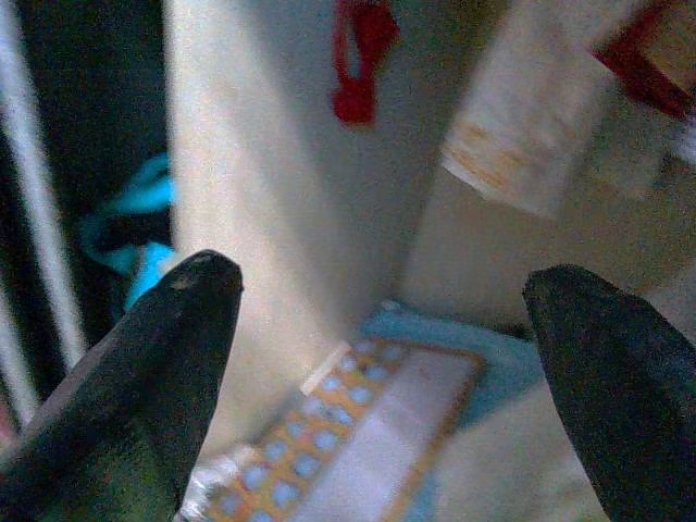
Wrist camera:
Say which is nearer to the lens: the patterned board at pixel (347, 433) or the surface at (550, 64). It's the surface at (550, 64).
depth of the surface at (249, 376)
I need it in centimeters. Somewhere near 55.7 cm.
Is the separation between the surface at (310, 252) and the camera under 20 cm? no
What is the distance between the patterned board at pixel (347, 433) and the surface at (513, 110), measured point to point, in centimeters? Looks like 41.8 cm.
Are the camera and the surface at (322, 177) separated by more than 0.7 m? no
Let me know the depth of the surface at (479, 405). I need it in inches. 20.6 in from the camera.
